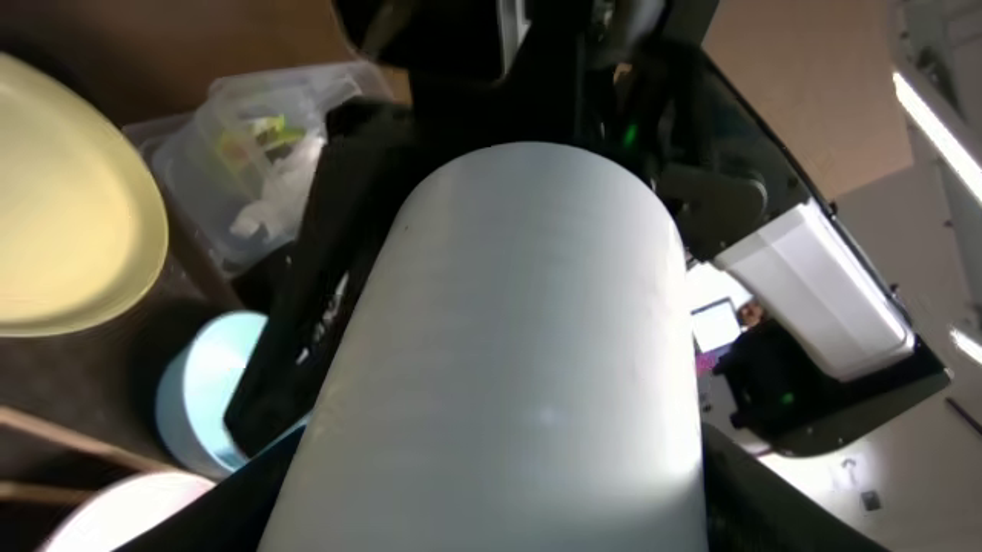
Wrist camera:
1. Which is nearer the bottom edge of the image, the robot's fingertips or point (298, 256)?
The robot's fingertips.
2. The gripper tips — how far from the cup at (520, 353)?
0.033 m.
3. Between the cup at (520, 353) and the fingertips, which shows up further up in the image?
The cup at (520, 353).
